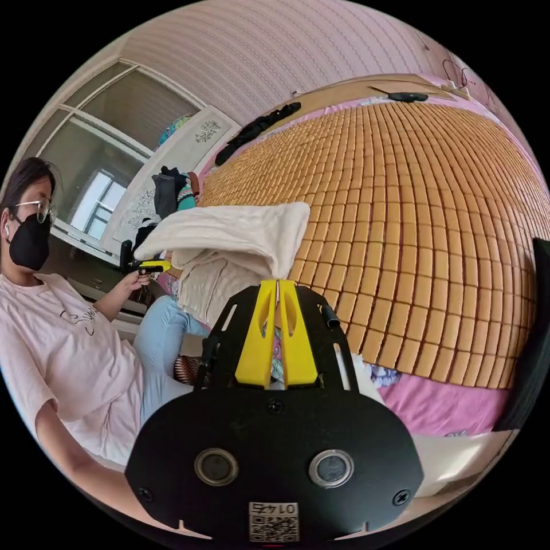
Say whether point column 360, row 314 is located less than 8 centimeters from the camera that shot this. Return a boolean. False
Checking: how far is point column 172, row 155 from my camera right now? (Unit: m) It's roughly 0.986 meters from the lens.
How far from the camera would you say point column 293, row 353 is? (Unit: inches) I'd estimate 2.6 inches.
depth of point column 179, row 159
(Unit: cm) It's roughly 104.6 centimeters from the lens.
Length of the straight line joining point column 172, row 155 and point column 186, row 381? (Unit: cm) Approximately 168.9 centimeters.
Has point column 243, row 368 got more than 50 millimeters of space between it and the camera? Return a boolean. True
